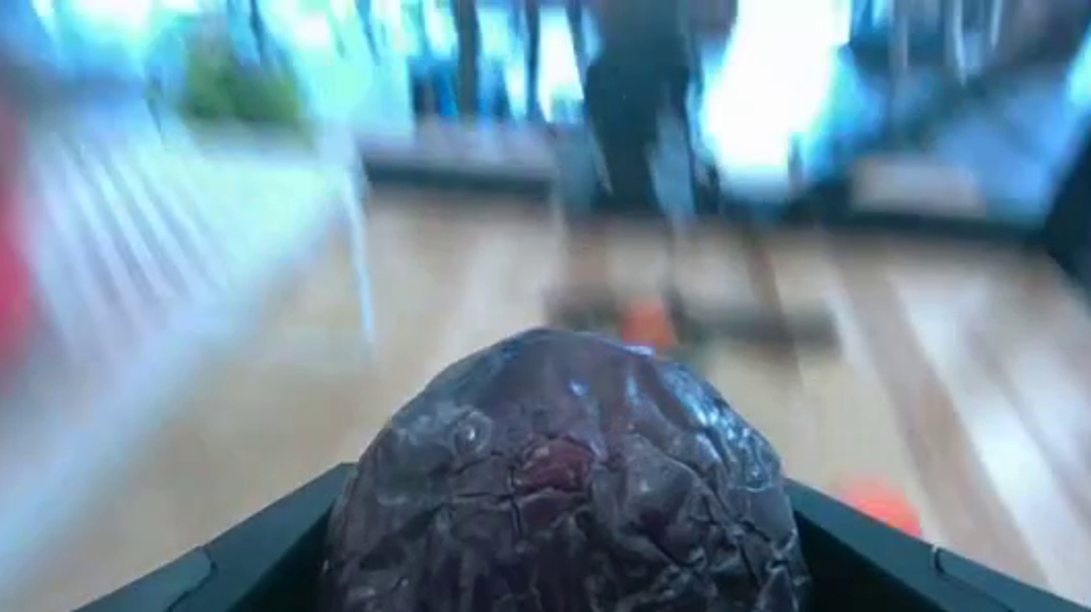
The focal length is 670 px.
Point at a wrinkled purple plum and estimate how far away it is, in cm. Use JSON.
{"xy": [566, 584], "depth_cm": 6.3}
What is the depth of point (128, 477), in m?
0.348
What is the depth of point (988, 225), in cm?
56.2
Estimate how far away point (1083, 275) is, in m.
0.524
